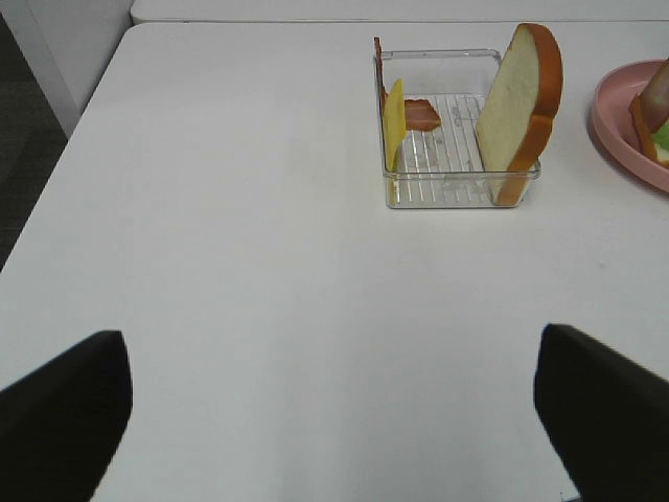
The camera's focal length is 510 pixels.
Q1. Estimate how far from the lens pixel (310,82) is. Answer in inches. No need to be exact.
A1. It's 24 in away.

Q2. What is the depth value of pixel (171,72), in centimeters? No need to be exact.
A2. Roughly 62 cm.

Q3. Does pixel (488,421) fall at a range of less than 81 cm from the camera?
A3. Yes.

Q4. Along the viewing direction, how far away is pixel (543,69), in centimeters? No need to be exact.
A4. It's about 39 cm away.

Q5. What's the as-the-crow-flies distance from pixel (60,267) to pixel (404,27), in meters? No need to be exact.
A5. I'd say 0.50 m.

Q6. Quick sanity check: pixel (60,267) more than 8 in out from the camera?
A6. Yes.

